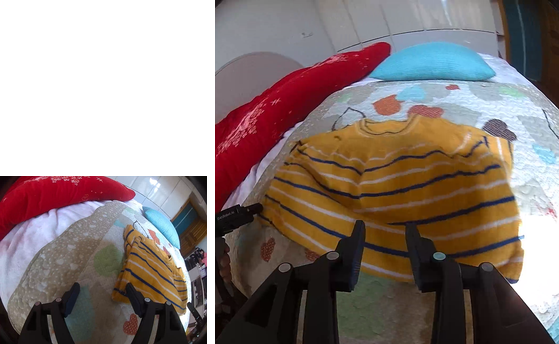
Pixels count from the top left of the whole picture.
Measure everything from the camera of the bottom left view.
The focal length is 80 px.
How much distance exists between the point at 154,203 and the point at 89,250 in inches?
83.35

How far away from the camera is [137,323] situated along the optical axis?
11.5 cm

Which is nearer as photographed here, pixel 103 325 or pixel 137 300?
pixel 137 300

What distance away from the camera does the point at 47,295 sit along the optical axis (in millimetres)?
91

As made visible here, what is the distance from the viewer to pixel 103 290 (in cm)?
13.1

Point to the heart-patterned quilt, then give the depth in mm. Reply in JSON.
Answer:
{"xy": [72, 256], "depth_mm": 142}

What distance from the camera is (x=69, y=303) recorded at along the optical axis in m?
0.072

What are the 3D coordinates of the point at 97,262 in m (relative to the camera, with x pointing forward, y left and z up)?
(0.156, 0.010, -0.001)

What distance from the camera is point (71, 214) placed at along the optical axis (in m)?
0.207

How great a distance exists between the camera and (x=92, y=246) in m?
0.172

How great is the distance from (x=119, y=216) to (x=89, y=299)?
33.6cm

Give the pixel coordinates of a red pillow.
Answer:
[51, 194]

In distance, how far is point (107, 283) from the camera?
14.1 centimetres

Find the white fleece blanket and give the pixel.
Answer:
[29,232]

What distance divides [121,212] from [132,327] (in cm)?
44.5

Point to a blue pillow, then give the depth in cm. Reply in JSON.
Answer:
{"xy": [162, 224], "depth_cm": 40.3}

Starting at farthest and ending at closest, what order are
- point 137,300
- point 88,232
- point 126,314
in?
point 88,232 → point 126,314 → point 137,300

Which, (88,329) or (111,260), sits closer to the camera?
(88,329)

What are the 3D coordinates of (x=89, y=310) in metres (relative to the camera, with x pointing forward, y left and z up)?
(0.105, 0.019, -0.074)

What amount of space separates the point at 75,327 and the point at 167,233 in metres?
0.709

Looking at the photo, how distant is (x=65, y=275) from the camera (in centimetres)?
11.9

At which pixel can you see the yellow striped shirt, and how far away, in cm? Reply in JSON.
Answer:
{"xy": [152, 271], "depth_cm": 14.7}
